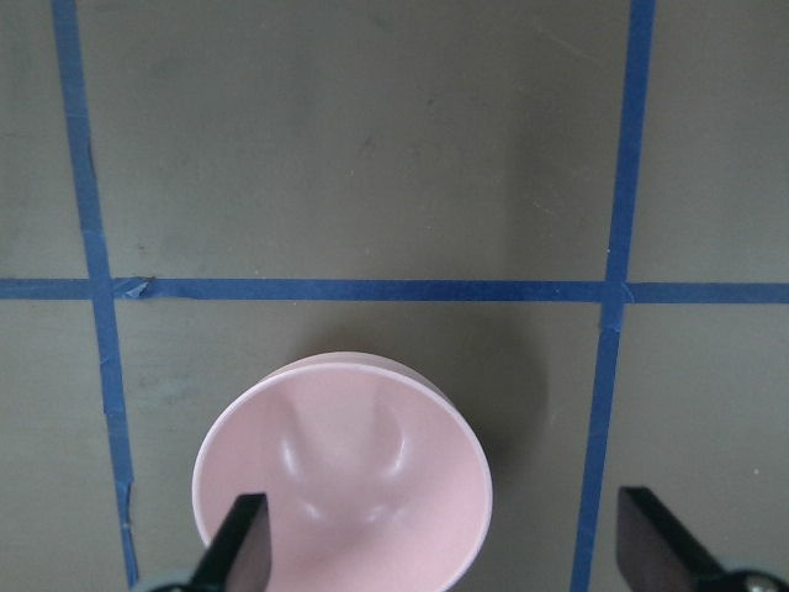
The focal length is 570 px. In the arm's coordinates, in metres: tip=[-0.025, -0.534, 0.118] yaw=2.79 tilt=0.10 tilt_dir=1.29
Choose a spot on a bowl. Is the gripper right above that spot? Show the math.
Bowl: at (367, 465)
Going straight down, the gripper lands at: (422, 371)
Gap right in the image ~ -0.027 m
Gap up in the image ~ -0.046 m
Image right, in the arm's axes = (cos(yaw), sin(yaw)) = (cos(2.79), sin(2.79)) = (-0.939, 0.344)
Image up, in the arm's axes = (-sin(yaw), cos(yaw)) = (-0.344, -0.939)
Move = gap right * image right + gap up * image up = -0.027 * (-0.939, 0.344) + (-0.046) * (-0.344, -0.939) = (0.041, 0.034) m
New position = tip + move = (-0.025, -0.534) + (0.041, 0.034) = (0.016, -0.500) m
Length of the move = sqrt(0.041**2 + 0.034**2) = 0.053 m
Lined up (within 0.02 m)? 0.053 >= 0.02, so no
